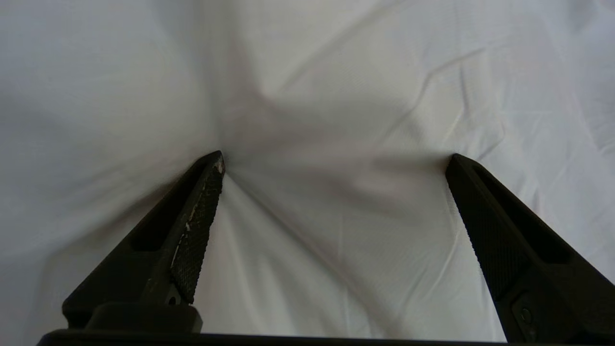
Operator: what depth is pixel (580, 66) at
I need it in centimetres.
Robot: The z-distance from the camera to pixel (580, 66) is 19.0 cm.
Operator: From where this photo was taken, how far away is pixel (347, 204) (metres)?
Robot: Along the camera's viewing axis, pixel (347, 204) is 0.139 m out.
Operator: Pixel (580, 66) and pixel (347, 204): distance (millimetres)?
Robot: The straight-line distance between pixel (580, 66) and pixel (347, 204) is 177 mm.
